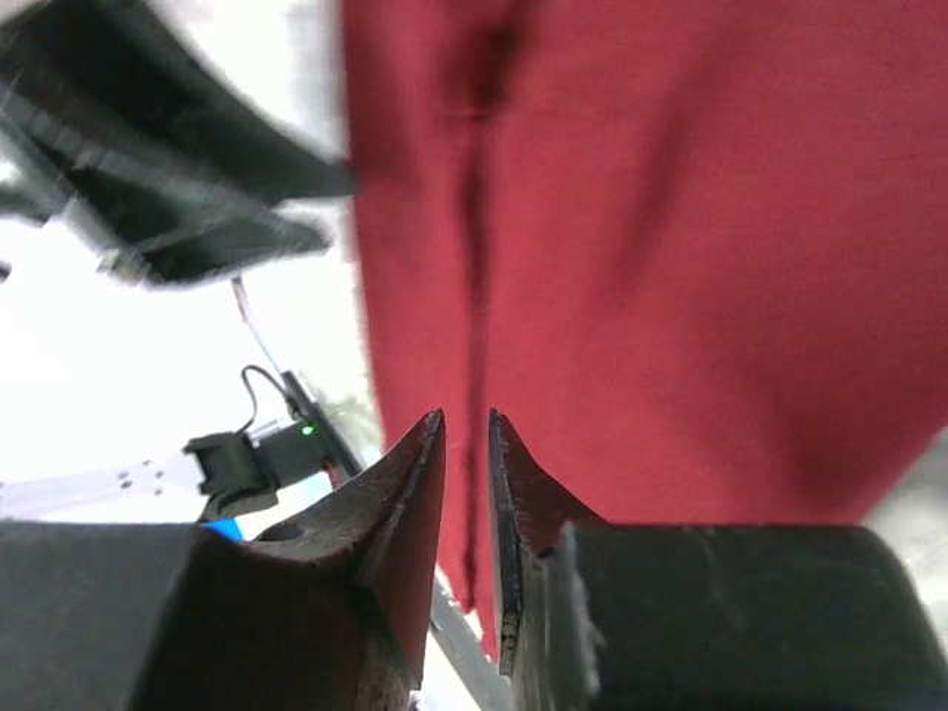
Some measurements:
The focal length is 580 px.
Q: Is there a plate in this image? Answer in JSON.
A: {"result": false}
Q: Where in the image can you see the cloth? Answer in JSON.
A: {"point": [667, 222]}
